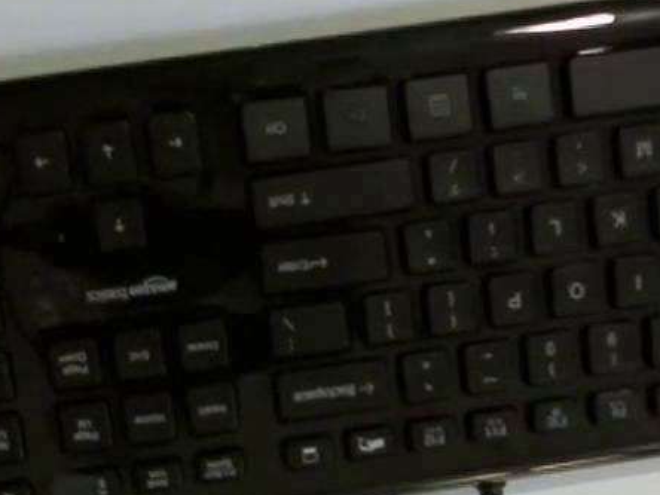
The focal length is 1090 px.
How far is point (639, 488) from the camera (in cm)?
36.1
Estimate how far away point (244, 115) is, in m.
0.311
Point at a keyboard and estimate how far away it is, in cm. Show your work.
Location: (367, 265)
Edge pixels: (395, 30), (462, 481)
Span in the image = √((462 - 395)² + (481 - 30)²) = 456 px
Physical span ≈ 13.6 cm
Distance from the camera = focal length × physical span / span in the image = 1090 × 13.6 / 456 = 32.5 cm
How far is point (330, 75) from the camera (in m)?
0.316
